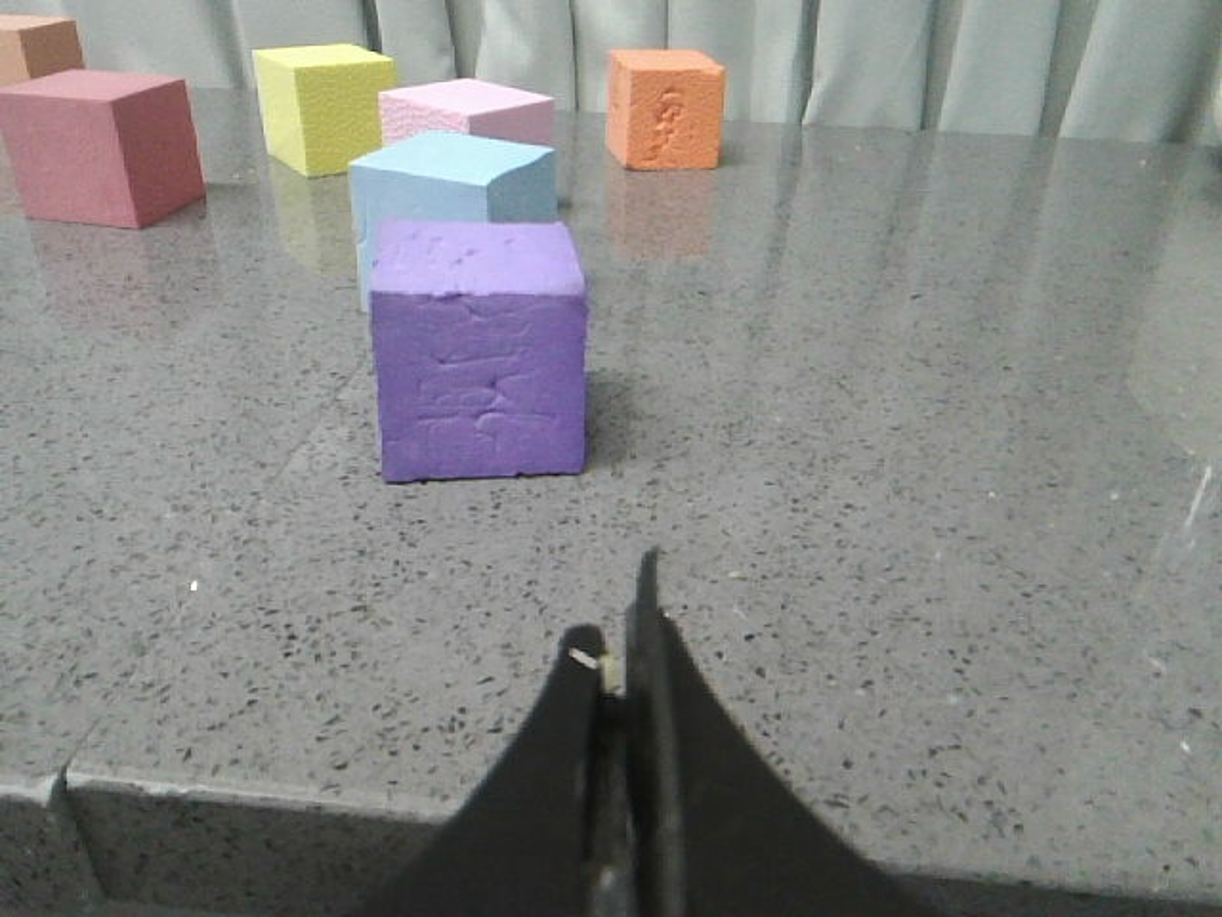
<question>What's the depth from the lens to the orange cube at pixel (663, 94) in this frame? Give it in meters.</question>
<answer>Its depth is about 0.562m.</answer>
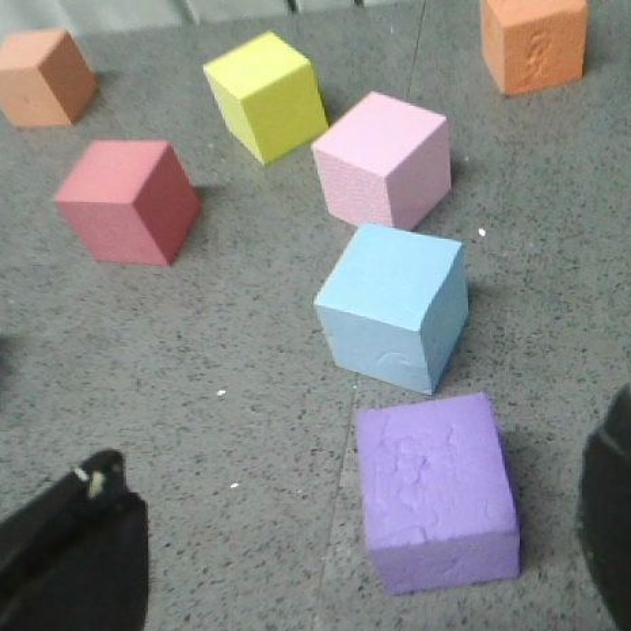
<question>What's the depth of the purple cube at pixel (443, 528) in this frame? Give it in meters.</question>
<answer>Its depth is about 0.255m.</answer>
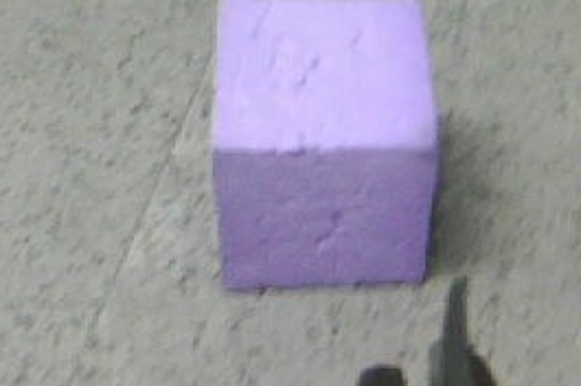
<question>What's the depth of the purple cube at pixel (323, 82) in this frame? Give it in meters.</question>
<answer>Its depth is about 0.287m.</answer>
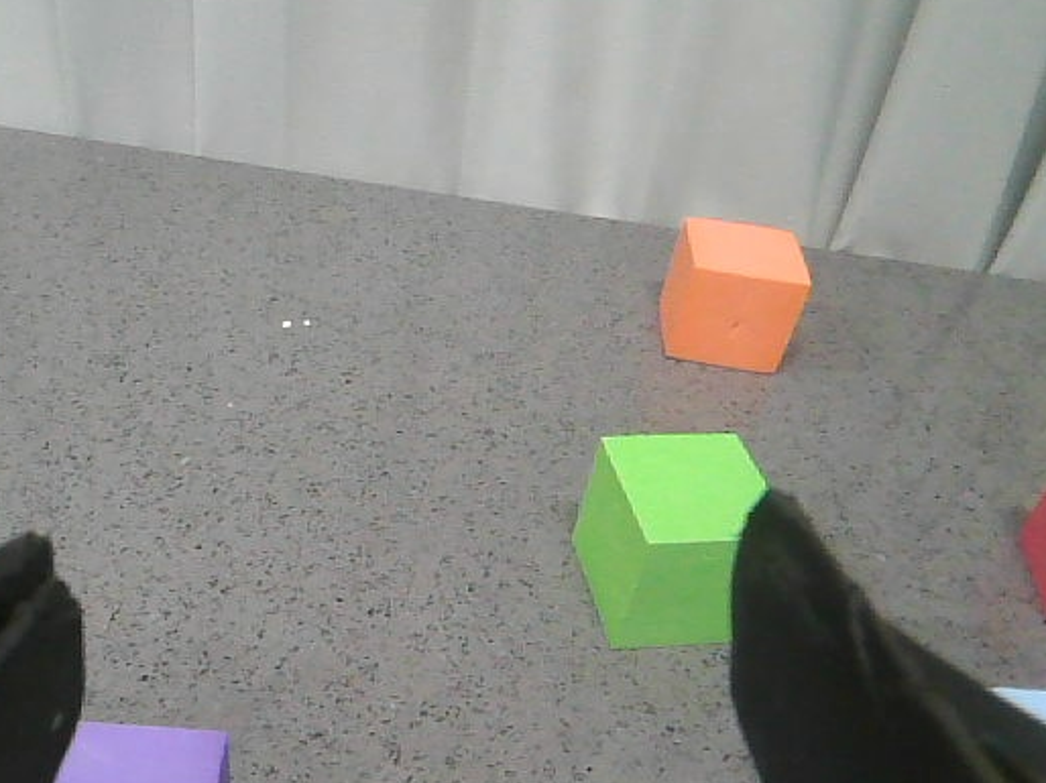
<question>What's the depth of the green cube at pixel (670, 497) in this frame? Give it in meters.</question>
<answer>Its depth is about 0.386m.</answer>
